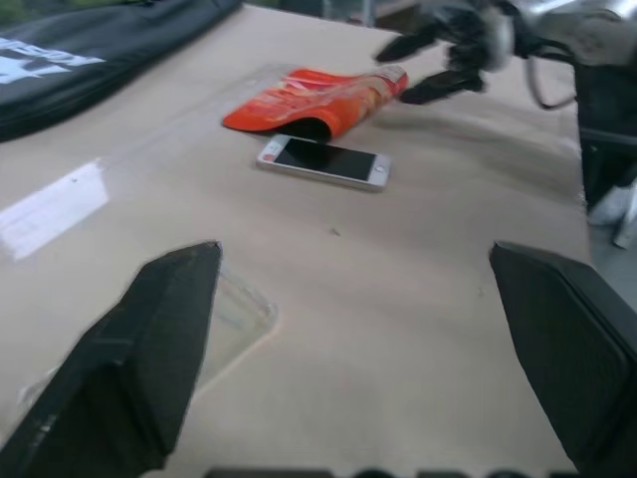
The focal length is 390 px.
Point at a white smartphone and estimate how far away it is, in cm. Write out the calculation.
Location: (289, 154)
Opposite edges: (264, 150), (389, 175)
Span in pixels = sqrt((389 - 264)^2 + (175 - 150)^2) = 127 px
Physical span: about 11.5 cm
Depth = focal length * physical span / span in pixels = 390 * 11.5 / 127 = 35.3 cm
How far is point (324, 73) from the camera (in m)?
0.47
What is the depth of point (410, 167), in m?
0.36
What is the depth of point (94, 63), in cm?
38.3
